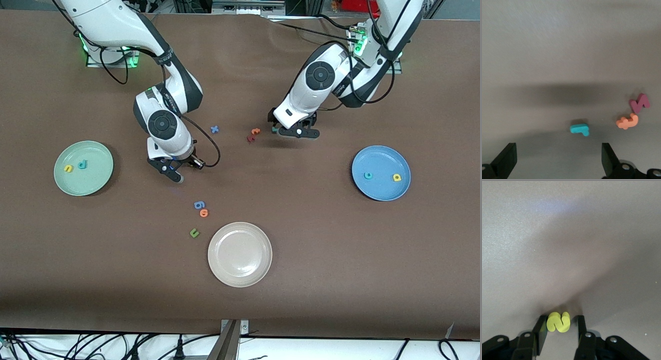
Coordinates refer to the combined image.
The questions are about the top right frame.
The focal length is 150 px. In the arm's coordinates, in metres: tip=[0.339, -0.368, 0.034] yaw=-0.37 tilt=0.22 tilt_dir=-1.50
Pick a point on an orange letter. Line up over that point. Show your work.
Orange letter: at (627, 121)
Going straight down, the gripper lands at: (558, 125)
Error right in the picture ≈ 0.102 m
Error up in the picture ≈ 0.001 m
Picture right, in the arm's axes = (cos(yaw), sin(yaw)) = (cos(-0.37), sin(-0.37)) = (0.932, -0.362)
Picture up, in the arm's axes = (-sin(yaw), cos(yaw)) = (0.362, 0.932)
Move = error right × picture right + error up × picture up = 0.102 × (0.932, -0.362) + 0.001 × (0.362, 0.932) = (0.095, -0.036) m
New position = tip + move = (0.339, -0.368) + (0.095, -0.036) = (0.434, -0.404) m
Length of the move = √(0.095² + (-0.036)²) = 0.102 m
Lined up to begin with (within 0.02 m)? 0.102 ≥ 0.02, so no
